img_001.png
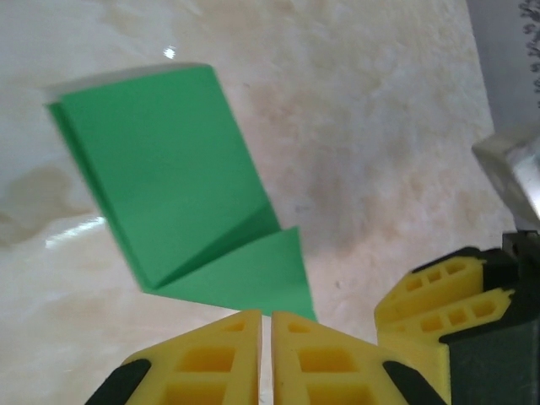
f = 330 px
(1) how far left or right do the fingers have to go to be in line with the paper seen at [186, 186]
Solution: 0.05 m left
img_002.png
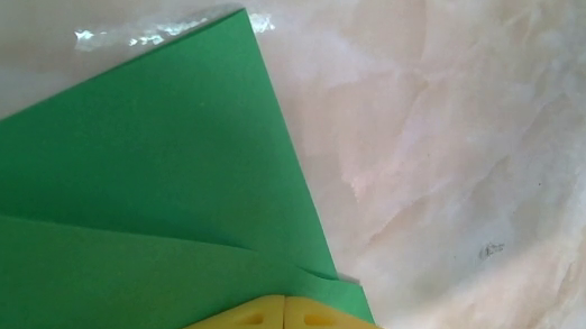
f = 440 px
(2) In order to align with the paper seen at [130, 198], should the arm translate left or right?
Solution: left
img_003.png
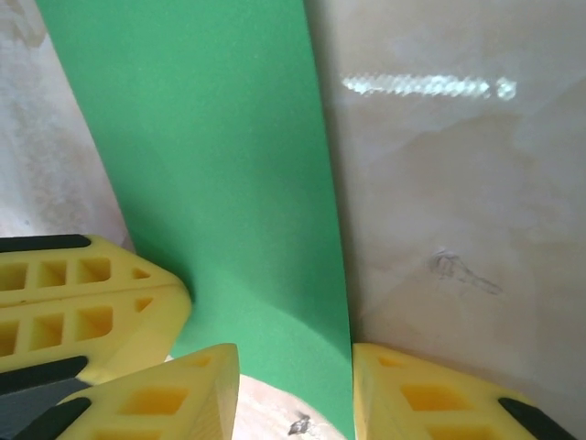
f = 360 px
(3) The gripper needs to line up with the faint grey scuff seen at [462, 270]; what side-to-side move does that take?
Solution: 0.03 m right
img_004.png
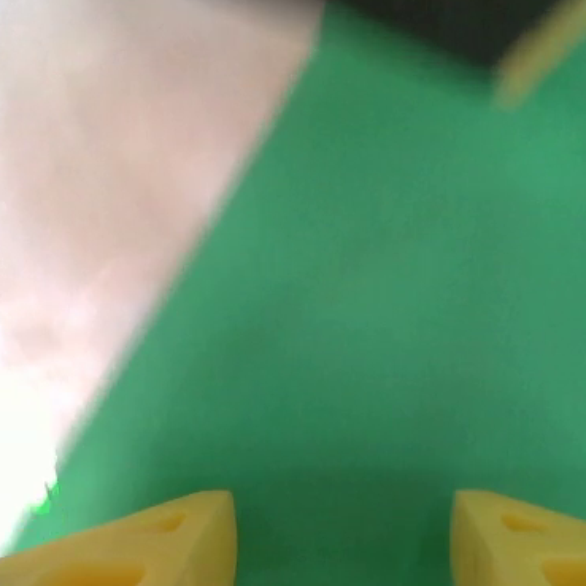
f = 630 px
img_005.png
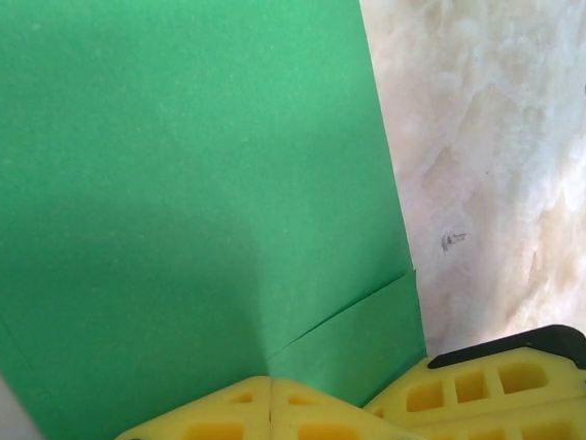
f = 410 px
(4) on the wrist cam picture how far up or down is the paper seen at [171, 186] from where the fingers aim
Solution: 0.05 m up
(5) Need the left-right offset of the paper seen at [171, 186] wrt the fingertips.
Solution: 0.02 m left
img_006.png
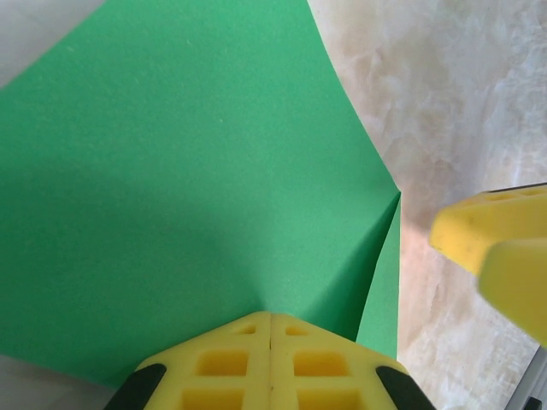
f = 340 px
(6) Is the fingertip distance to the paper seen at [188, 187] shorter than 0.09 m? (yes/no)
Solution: yes
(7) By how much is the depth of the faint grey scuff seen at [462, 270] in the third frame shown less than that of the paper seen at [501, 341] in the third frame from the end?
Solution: 0.03 m
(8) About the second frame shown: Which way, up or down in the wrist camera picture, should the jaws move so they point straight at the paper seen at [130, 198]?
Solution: up
